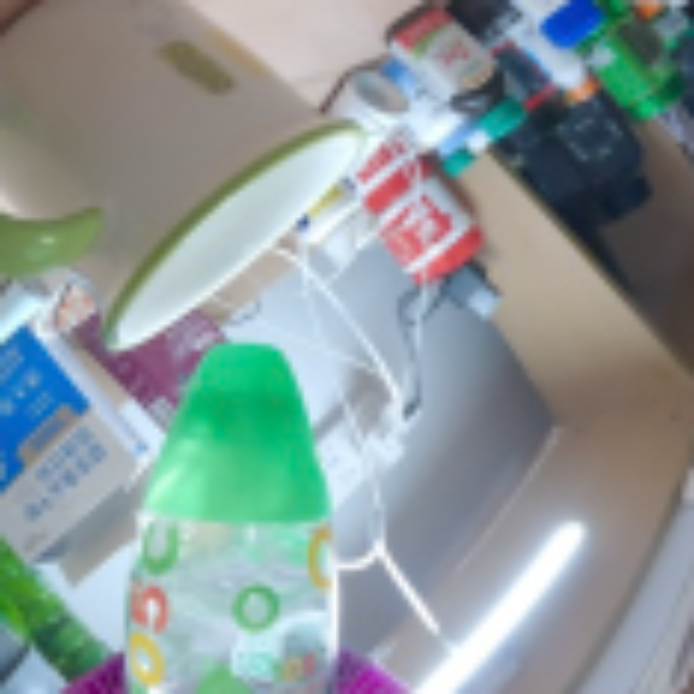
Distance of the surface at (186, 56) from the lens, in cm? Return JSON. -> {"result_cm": 10.9}
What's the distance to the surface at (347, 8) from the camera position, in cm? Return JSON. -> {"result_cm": 26.8}
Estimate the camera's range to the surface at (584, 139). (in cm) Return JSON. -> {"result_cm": 56.9}
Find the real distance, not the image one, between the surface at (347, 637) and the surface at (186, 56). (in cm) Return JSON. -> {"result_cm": 67.7}
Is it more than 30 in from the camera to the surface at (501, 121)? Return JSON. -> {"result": false}
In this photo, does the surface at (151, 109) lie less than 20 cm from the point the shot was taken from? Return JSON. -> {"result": true}
